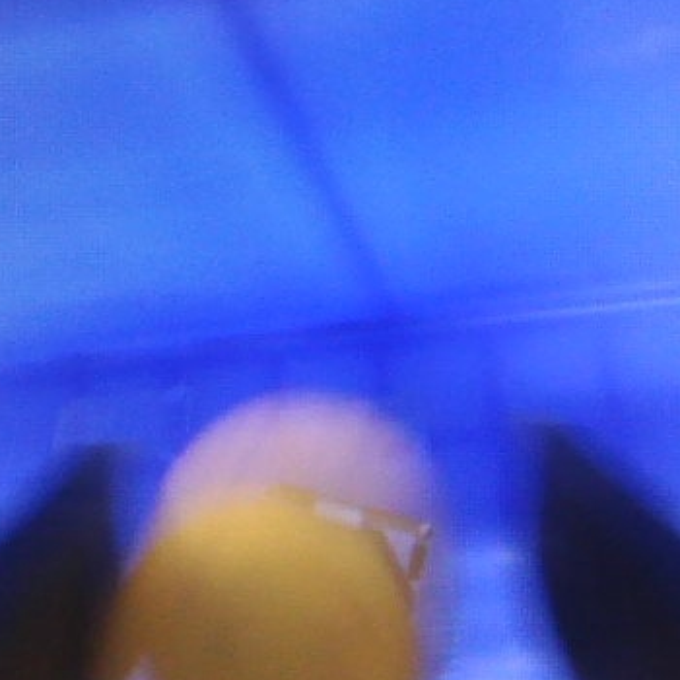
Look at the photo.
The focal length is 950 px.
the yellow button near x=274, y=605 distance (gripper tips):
0.014 meters.
